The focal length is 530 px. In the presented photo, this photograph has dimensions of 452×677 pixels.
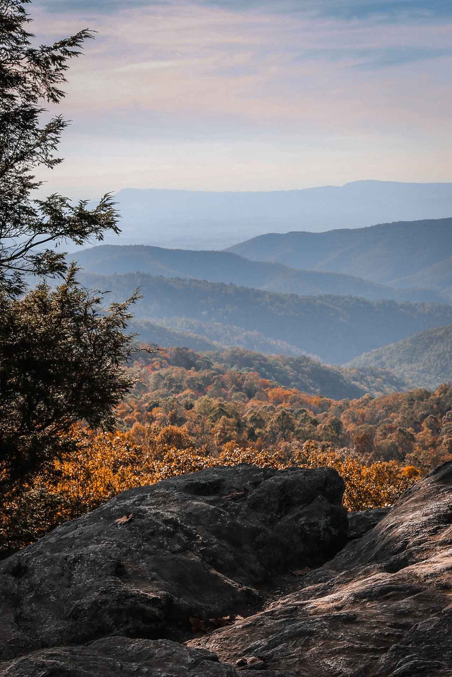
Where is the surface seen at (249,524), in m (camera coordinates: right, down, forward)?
(0.47, 3.70, 10.57)

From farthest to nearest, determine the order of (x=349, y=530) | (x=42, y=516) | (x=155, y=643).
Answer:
(x=42, y=516) > (x=349, y=530) > (x=155, y=643)

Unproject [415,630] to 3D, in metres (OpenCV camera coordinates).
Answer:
(1.77, 2.74, 4.98)

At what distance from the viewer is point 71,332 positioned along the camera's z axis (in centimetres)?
1354

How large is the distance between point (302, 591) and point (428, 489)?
10.9ft

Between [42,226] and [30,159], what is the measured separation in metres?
1.95

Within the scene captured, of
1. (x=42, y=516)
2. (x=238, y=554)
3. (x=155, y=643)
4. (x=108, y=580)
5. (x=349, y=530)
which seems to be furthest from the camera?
(x=42, y=516)

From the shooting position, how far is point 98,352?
1409 centimetres

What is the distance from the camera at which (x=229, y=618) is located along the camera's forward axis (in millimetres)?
7988

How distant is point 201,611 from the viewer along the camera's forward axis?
798 centimetres

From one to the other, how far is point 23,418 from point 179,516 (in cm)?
565

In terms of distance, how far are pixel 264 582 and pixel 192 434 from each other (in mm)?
66083

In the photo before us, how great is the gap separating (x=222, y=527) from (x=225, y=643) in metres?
4.05

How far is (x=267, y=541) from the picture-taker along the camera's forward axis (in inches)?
409

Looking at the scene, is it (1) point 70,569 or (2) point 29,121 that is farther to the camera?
(2) point 29,121

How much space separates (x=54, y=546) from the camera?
945 centimetres

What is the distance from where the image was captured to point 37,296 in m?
13.6

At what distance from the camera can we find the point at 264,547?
1029cm

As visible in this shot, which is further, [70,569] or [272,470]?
[272,470]

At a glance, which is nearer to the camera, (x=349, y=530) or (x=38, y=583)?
(x=38, y=583)

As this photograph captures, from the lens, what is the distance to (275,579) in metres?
9.73

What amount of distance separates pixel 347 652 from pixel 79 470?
64.0ft

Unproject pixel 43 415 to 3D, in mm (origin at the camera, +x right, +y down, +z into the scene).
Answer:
(-4802, 2041, 14000)
